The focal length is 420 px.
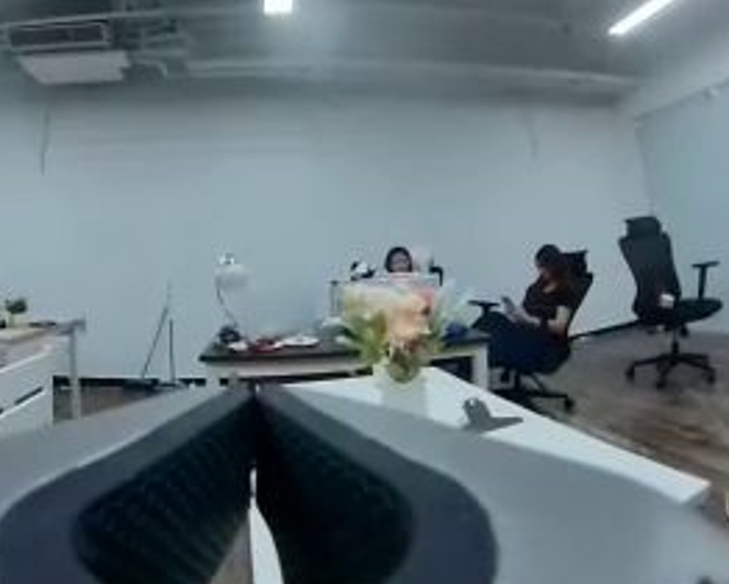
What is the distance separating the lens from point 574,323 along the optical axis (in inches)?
179.37

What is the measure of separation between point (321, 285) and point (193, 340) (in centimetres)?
123.7

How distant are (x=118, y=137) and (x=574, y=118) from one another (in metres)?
4.966

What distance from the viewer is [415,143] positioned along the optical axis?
156.90 inches

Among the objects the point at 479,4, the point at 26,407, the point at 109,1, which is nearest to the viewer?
the point at 26,407

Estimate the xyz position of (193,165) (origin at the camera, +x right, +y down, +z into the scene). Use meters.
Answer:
(-1.524, -1.103, 3.421)

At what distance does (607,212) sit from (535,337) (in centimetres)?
274.1

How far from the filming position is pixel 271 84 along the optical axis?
11.708 feet

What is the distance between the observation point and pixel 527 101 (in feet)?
14.257

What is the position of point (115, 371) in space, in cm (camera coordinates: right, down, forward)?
(-214.4, 80.9, 338.2)

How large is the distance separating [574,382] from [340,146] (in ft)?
9.292

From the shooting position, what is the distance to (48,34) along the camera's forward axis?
2.254 m

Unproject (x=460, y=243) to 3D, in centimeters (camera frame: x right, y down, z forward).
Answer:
(93.4, -44.8, 414.0)

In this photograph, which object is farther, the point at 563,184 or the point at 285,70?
the point at 563,184

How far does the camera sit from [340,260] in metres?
3.835

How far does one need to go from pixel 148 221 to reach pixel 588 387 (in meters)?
3.837

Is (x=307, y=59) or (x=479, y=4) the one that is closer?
(x=307, y=59)

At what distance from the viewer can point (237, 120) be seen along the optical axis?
11.503 feet

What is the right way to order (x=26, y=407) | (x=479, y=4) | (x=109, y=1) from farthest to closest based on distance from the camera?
(x=479, y=4) → (x=109, y=1) → (x=26, y=407)

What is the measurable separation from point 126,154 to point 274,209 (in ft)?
4.875

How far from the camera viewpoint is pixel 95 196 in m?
3.202

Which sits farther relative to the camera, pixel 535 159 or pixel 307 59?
pixel 535 159

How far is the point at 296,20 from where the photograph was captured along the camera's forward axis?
11.383 feet
